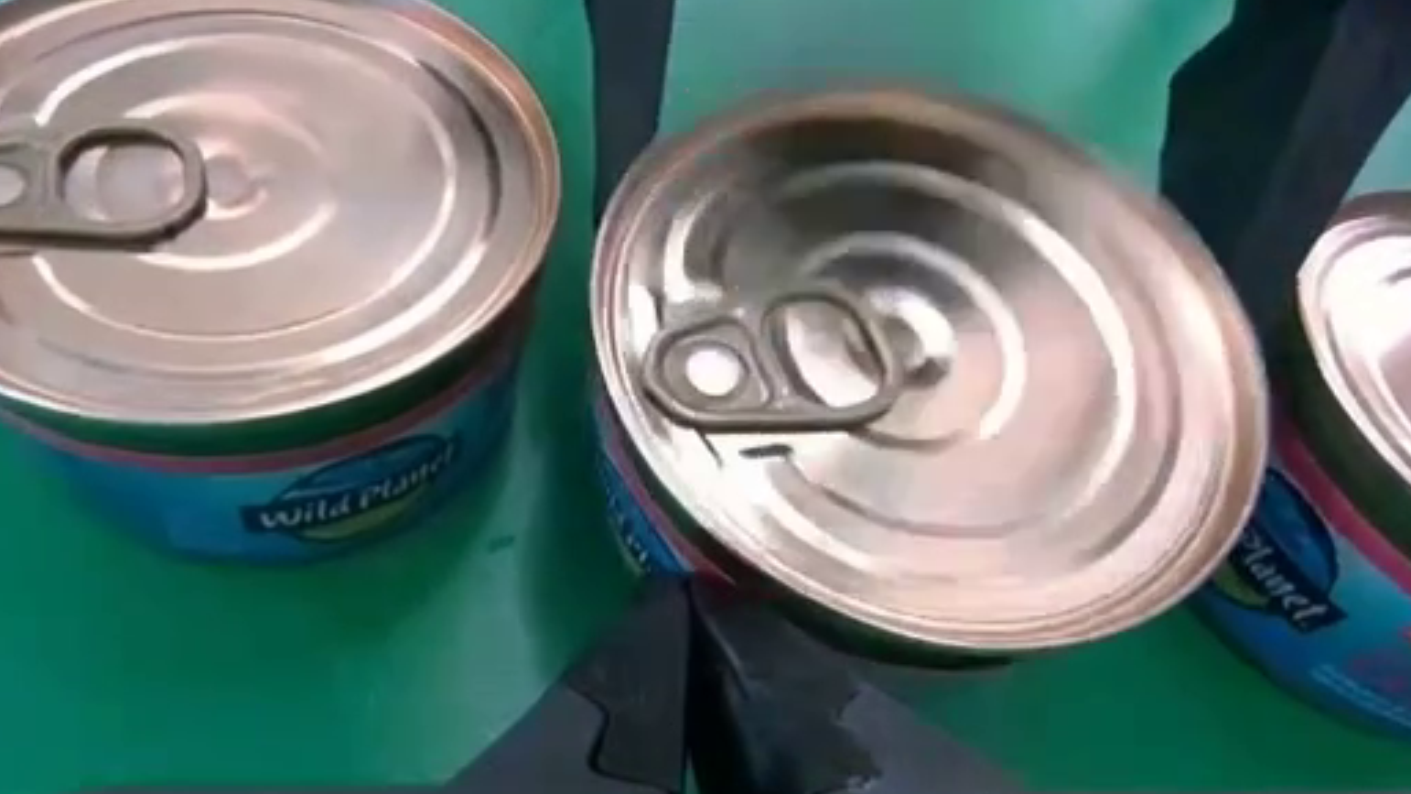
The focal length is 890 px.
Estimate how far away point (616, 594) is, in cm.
13.8
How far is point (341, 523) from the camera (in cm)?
12.1
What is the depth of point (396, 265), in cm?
10.3
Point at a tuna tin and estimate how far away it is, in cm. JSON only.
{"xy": [931, 413], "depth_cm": 10.4}
